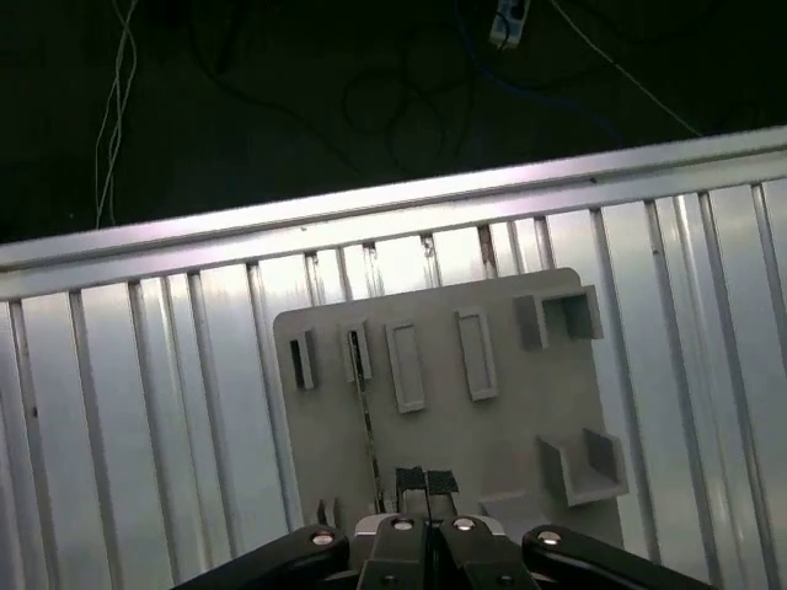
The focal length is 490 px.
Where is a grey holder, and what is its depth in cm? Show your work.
Position in the image: (583, 470)
Opposite edges: (543, 473), (622, 459)
Apparent size = sqrt((622 - 543)^2 + (473 - 459)^2) = 80 px
Physical size ≈ 4.9 cm
Depth = focal length * physical size / apparent size = 490 * 4.9 / 80 = 30.0 cm
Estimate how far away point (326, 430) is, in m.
0.318
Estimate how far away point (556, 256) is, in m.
0.334
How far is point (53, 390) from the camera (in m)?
0.320
